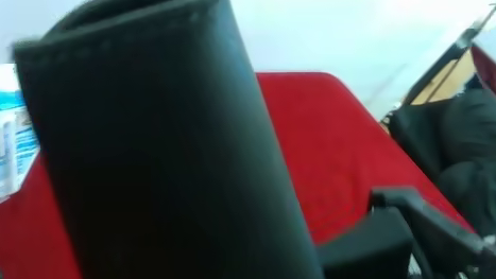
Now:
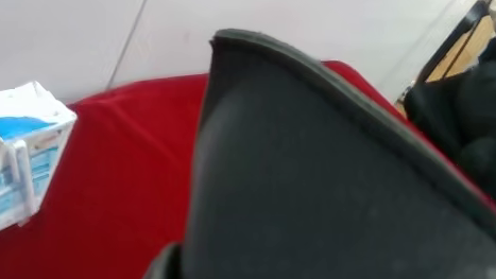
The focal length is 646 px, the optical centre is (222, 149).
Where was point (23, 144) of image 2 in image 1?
[11, 119]
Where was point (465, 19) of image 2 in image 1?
[454, 45]
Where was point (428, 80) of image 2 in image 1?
[413, 103]
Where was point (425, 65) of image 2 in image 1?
[411, 87]
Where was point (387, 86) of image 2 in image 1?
[374, 104]
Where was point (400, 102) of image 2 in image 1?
[385, 123]
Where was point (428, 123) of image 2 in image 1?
[410, 144]
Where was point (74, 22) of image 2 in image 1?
[71, 8]
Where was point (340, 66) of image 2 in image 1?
[326, 76]
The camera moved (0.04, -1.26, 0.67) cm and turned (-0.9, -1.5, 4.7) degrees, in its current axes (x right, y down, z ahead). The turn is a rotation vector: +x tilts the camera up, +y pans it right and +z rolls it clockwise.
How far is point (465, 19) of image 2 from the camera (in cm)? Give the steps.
Same point in image 1: (454, 45)
Lens distortion: small
With the camera's turn undone = (454, 45) rotated by (0.9, 1.5, -4.7) degrees = (464, 14)
Disparity in y = 14 - 19 = -5 px, too small to triangulate
Estimated depth: about 137.4 cm
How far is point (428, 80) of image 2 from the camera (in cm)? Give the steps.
Same point in image 1: (413, 103)
Lens distortion: small
With the camera's turn undone = (413, 103) rotated by (0.9, 1.5, -4.7) degrees = (427, 76)
Disparity in y = 76 - 80 = -4 px, too small to triangulate
Estimated depth: about 143.9 cm
